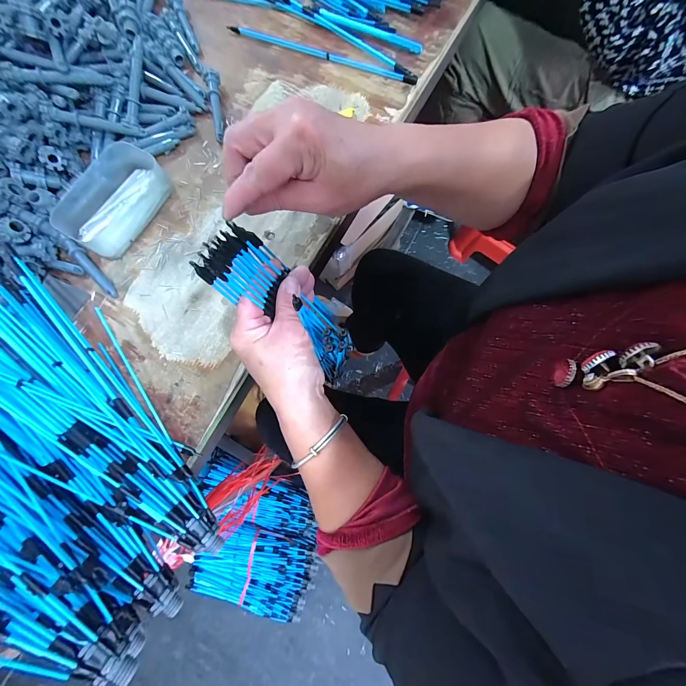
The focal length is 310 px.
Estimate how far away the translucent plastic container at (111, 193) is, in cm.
34.4
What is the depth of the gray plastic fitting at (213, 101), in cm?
37.9
